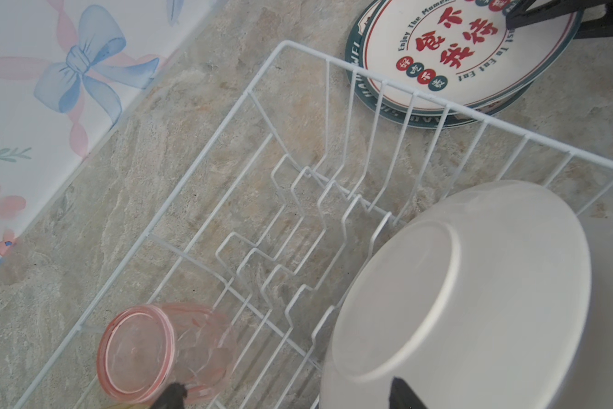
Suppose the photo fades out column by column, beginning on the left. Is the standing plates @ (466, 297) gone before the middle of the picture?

no

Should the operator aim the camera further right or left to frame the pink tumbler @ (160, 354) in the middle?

left

